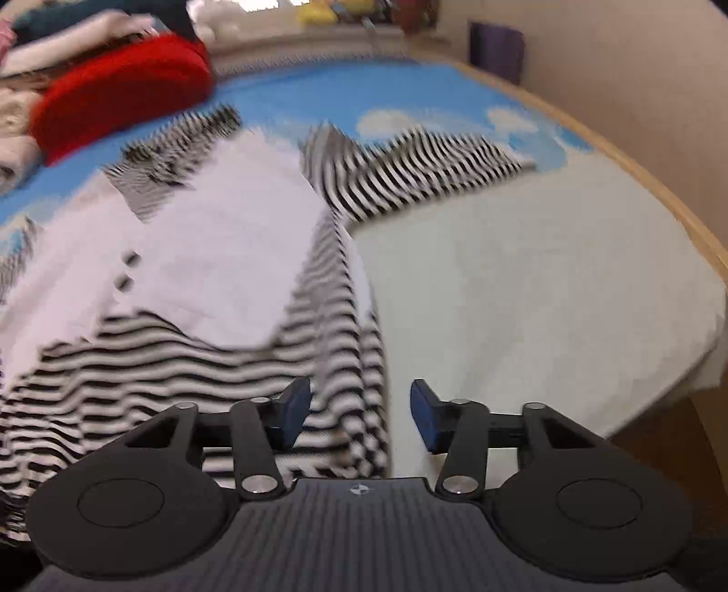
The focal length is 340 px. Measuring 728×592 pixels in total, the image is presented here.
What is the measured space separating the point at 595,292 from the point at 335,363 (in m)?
0.304

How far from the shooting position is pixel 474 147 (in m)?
0.499

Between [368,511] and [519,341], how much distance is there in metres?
0.269

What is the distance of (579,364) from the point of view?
0.263m

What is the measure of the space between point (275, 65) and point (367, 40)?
0.400m

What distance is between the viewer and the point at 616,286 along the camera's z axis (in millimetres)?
329

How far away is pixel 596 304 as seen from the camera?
1.017ft

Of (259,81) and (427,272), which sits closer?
(427,272)

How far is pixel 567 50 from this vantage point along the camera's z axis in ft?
2.549

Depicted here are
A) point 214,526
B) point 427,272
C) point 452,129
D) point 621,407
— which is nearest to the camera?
point 214,526

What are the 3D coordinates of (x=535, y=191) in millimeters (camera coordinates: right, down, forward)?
(268, -176, 459)

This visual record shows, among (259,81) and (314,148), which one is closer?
(314,148)

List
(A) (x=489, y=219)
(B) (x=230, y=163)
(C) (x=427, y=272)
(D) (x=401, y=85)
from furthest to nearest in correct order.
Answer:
(D) (x=401, y=85) > (B) (x=230, y=163) > (A) (x=489, y=219) > (C) (x=427, y=272)

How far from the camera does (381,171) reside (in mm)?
436

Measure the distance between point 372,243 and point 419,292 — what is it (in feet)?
0.269

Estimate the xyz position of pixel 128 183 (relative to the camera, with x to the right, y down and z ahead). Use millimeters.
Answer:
(-405, -211, 463)

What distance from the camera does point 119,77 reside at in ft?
1.826

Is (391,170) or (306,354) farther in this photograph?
(391,170)

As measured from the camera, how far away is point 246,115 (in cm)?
67.8

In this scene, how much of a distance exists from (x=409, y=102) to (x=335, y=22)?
793 millimetres

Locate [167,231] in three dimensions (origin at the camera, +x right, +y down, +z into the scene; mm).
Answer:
(-242, -92, 368)

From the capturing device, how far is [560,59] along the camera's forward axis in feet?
2.715

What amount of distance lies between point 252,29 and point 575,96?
4.348 feet
